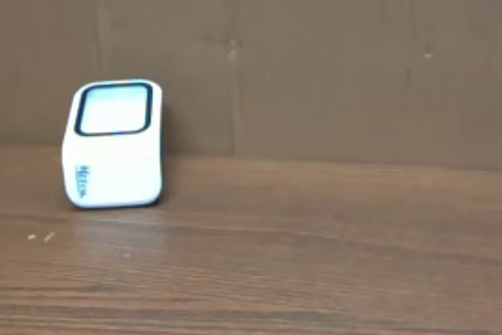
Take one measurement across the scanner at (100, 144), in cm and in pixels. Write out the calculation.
True size ≈ 9.2 cm
Endpoints: (61, 145), (162, 143)
Apparent size = √((162 - 61)² + (145 - 143)²) = 101 px
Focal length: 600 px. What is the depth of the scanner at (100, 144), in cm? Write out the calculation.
Depth = focal length × true size / apparent size = 600 × 9.2 / 101 = 54.7 cm
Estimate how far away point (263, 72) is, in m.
0.614
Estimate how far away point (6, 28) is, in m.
0.674
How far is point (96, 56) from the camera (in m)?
0.657
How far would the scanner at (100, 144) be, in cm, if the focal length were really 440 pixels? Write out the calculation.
Depth = focal length × true size / apparent size = 440 × 9.2 / 101 = 40.1 cm
